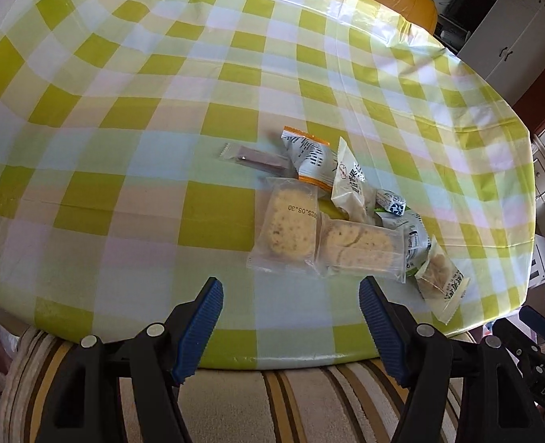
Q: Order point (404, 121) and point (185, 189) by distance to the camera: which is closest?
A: Point (185, 189)
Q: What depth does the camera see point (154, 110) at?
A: 22.2 centimetres
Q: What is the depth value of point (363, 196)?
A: 21.4 centimetres
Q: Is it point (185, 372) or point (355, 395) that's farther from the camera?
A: Point (355, 395)
